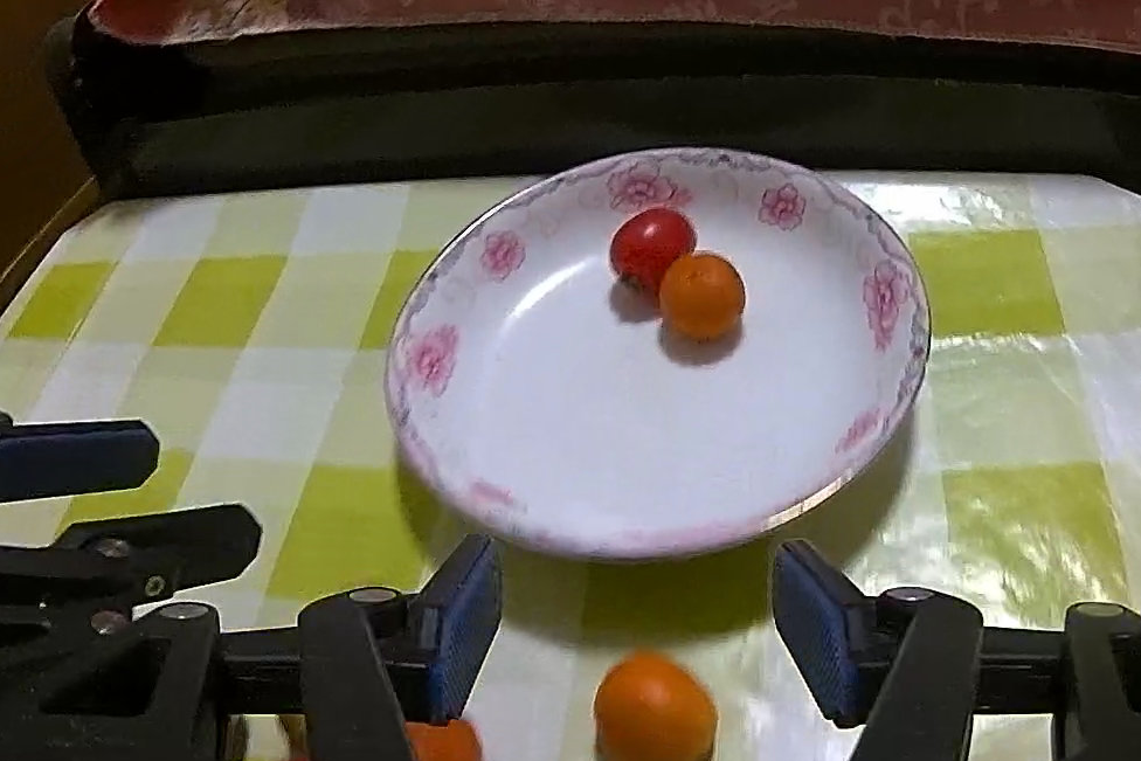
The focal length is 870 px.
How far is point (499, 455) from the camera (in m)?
0.287
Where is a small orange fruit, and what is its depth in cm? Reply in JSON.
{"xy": [657, 718], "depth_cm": 20.5}
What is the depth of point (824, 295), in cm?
31.3
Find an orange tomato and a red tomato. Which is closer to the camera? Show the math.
Orange tomato: at (449, 754), depth ~ 20.4 cm
Red tomato: at (657, 237), depth ~ 31.9 cm
Comparison: 20.4 < 31.9
Answer: orange tomato
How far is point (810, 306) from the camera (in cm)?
31.3
